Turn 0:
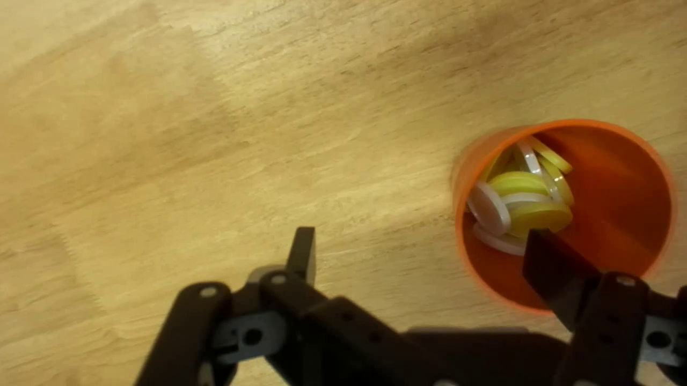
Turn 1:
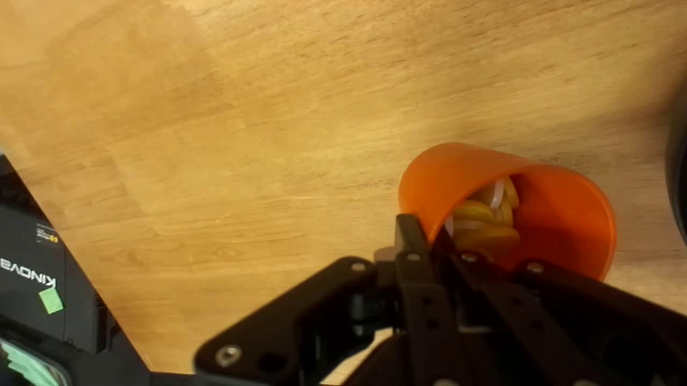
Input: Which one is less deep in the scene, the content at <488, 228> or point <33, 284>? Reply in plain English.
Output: The content at <488, 228> is the nearer one.
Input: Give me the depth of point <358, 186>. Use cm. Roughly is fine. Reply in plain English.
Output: That's 30 cm.
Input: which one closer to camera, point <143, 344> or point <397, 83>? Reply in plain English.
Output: That would be point <397, 83>.
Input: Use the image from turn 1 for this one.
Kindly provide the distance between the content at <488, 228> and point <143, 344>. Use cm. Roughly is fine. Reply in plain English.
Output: Somewhere around 51 cm.
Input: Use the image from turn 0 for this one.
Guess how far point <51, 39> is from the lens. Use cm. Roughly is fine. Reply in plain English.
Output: I'd estimate 24 cm.
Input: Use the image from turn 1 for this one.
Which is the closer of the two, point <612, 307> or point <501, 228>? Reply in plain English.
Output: I'd say point <612, 307>.
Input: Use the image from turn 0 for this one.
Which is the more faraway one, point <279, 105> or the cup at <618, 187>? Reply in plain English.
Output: Point <279, 105> is the more distant one.
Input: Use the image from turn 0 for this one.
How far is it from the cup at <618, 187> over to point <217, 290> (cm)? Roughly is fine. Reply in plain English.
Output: I'd say 16 cm.
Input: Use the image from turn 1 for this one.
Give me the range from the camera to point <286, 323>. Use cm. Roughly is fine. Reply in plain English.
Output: 10 cm, roughly.
